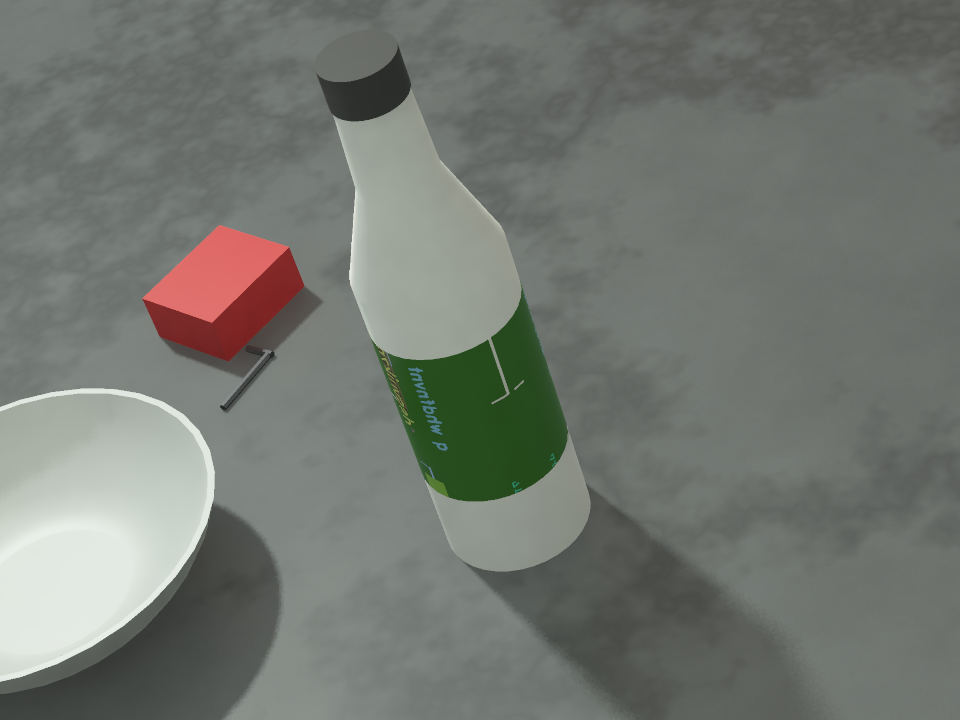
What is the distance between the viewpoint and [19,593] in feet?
3.44

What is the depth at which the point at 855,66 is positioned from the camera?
1176 millimetres

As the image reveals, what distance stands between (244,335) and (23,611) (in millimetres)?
173

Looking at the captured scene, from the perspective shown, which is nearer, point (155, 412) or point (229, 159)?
point (155, 412)

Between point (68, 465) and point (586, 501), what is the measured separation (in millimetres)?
236

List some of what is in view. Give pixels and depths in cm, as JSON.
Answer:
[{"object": "bottle", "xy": [450, 324], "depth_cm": 90.5}, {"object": "block", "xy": [223, 292], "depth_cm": 113.2}]

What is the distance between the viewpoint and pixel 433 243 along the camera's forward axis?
0.89m

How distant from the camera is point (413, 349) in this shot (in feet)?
3.00

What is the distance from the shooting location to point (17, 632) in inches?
40.54

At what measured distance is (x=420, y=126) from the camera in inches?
34.57

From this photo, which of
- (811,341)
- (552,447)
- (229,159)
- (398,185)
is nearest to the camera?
(398,185)

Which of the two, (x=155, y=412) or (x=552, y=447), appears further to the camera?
(x=155, y=412)

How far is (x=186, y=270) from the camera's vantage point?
3.778ft

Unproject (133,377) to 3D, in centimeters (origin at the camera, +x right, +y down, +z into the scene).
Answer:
(-15.8, 0.8, 114.2)

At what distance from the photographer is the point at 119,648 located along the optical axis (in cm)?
101.3

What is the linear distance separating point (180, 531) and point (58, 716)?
93mm

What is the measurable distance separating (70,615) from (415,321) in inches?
8.88

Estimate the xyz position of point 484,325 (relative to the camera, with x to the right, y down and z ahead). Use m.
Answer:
(0.002, -0.013, 0.912)
